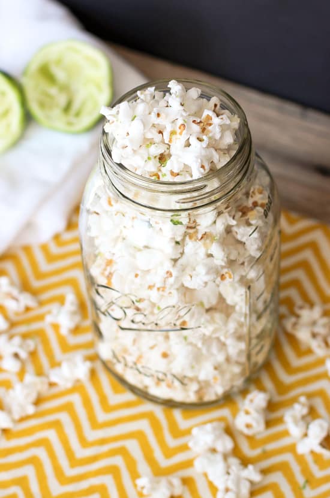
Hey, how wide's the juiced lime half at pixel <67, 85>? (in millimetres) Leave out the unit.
56
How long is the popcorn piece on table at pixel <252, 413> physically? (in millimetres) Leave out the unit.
24
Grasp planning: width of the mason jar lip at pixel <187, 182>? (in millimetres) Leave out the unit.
63
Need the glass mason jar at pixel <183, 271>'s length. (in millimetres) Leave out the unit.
156
